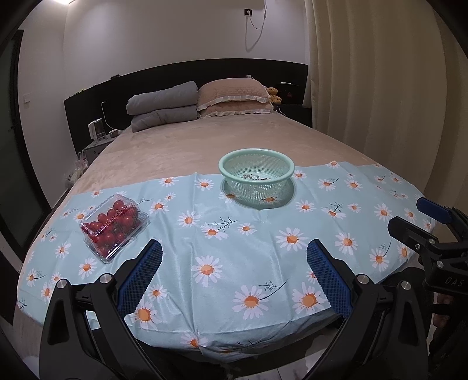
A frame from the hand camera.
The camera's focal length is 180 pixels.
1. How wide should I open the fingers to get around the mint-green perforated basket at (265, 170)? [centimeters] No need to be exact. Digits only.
17
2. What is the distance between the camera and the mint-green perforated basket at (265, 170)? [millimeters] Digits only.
584
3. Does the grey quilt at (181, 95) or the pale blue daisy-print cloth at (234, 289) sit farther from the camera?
grey quilt
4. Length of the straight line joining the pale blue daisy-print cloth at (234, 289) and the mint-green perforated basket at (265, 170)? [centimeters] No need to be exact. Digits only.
40
